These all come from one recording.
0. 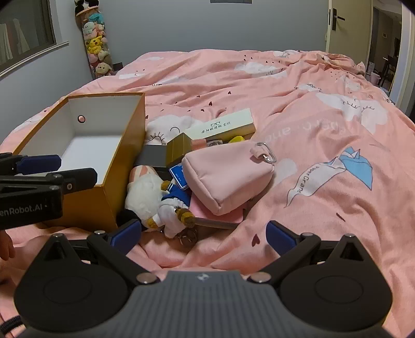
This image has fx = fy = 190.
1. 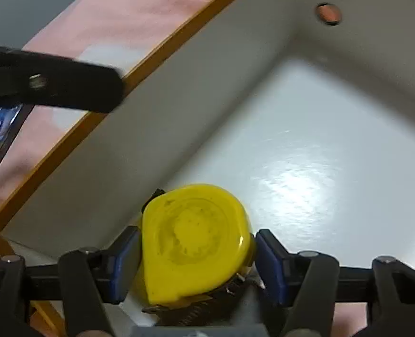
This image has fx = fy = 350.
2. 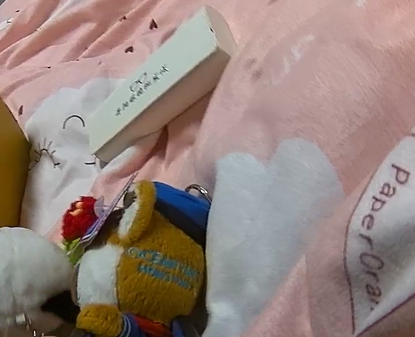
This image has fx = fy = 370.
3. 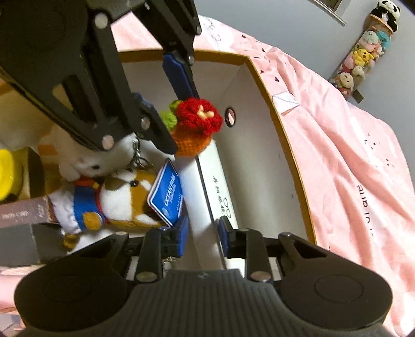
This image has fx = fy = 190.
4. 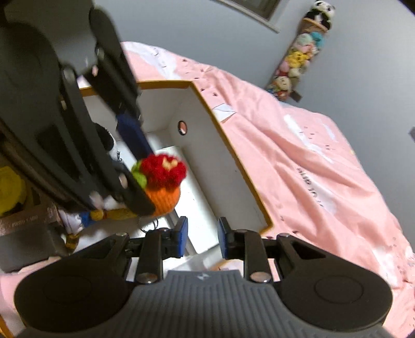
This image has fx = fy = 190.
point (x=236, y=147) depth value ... 392 mm
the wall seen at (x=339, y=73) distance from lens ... 1334 mm
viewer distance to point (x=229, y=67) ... 1542 mm
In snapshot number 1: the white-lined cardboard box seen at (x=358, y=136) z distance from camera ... 278 mm
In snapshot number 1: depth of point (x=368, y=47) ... 274 mm
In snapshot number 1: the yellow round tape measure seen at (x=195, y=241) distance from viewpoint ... 138 mm
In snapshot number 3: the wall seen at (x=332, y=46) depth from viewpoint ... 1152 mm
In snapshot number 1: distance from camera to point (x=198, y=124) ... 287 mm
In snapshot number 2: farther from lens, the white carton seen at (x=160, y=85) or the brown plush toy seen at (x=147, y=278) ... the white carton
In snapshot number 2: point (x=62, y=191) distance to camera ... 334 mm
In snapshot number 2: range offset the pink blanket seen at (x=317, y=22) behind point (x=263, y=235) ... 24 mm
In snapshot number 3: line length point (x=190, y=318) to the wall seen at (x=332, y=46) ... 1980 mm
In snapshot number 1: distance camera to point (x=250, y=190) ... 275 mm
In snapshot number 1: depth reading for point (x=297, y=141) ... 287 mm
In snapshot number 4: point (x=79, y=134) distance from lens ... 75 mm
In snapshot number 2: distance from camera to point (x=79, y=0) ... 563 mm
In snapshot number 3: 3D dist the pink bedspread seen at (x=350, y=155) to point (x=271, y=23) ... 1226 mm
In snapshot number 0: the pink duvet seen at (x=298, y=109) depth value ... 340 mm
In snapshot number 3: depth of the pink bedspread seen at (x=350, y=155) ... 351 mm
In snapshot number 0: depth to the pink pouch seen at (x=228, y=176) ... 231 mm
